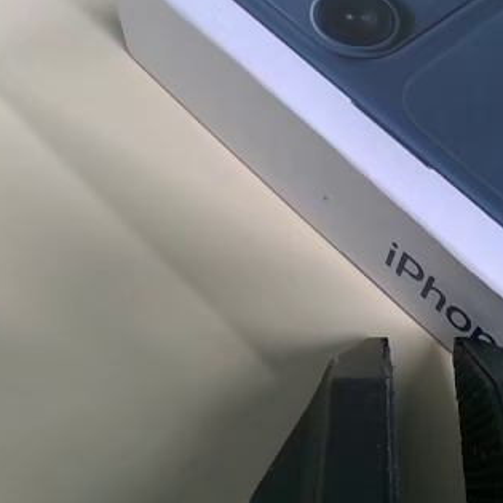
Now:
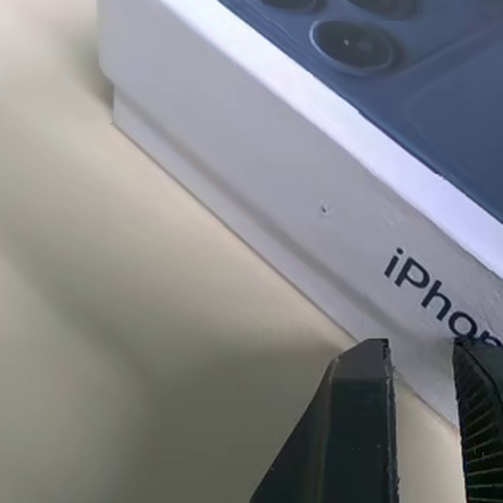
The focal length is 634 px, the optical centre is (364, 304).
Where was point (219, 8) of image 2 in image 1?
moved
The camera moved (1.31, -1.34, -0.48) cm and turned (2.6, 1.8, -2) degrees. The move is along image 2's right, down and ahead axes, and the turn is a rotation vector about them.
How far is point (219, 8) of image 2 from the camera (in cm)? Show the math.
In image 1: it moved, so can't triangulate
Estimated depth ≈ 11.1 cm
